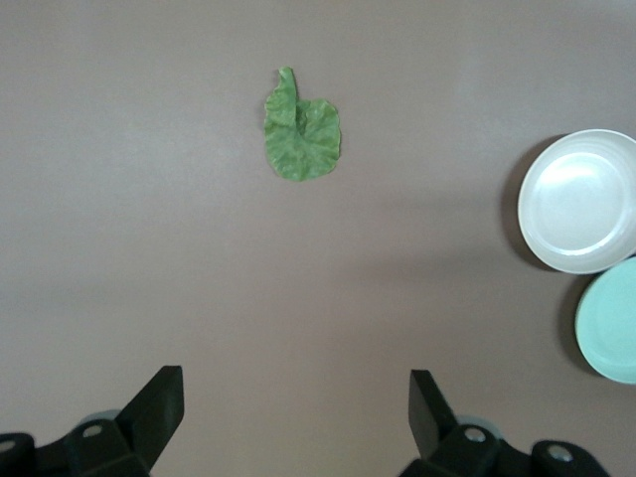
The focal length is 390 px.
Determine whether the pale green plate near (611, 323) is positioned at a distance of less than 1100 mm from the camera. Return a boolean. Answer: True
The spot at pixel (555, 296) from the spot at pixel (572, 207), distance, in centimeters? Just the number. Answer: 13.5
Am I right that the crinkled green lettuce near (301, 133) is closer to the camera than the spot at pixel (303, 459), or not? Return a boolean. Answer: True
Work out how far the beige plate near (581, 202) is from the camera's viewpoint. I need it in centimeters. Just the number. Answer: 53.7
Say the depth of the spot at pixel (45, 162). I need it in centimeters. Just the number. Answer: 52.7
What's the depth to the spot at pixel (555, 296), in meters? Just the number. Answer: 0.573
